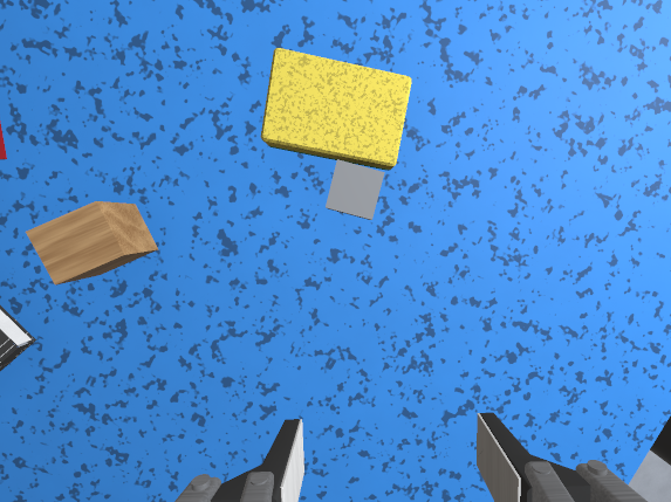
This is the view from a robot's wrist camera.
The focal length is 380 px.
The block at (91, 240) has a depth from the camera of 0.288 m.
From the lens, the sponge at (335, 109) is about 0.297 m away.
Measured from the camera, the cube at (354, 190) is 0.293 m away.
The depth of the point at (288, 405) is 0.347 m.
